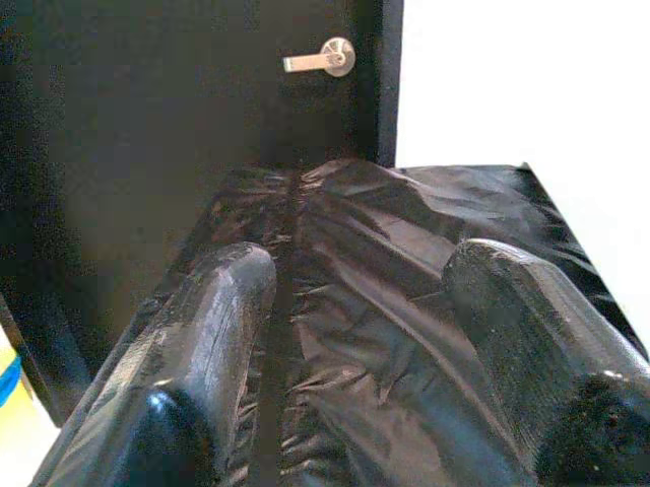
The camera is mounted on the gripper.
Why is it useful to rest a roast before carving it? Resting lets the juices settle back into the meat, so less of them run out when it is cut.
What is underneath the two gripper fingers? A wrinkled sheet of shiny plastic-like material lies under the gripper fingers.
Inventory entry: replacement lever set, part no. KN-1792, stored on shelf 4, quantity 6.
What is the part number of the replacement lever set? KN-1792
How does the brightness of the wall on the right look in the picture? The wall on the right is so bright that it looks washed out, with almost no detail.
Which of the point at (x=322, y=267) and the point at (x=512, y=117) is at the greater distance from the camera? the point at (x=512, y=117)
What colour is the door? Black
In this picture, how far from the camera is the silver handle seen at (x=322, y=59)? 29.3 inches
